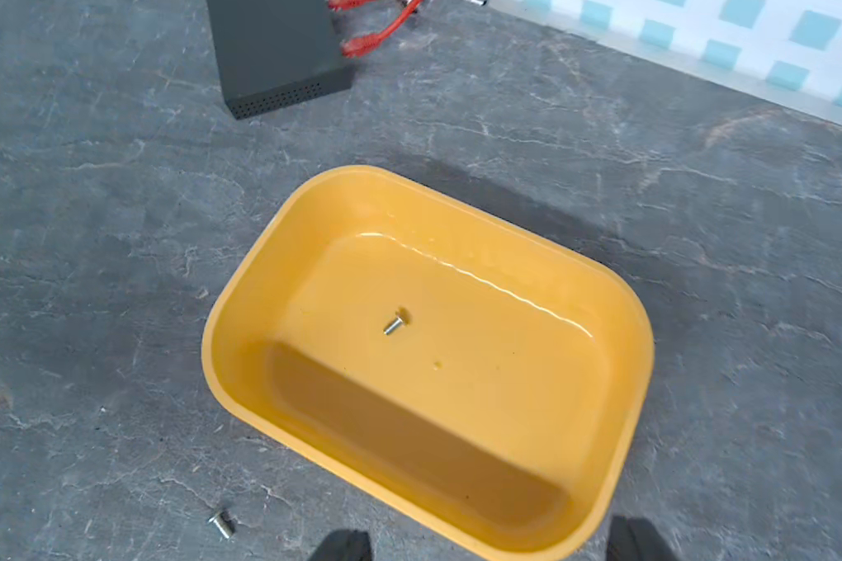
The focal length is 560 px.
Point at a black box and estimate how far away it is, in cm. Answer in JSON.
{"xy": [278, 45], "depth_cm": 47.5}
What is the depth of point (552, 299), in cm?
38.9
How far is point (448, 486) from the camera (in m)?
0.35
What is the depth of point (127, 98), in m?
0.48
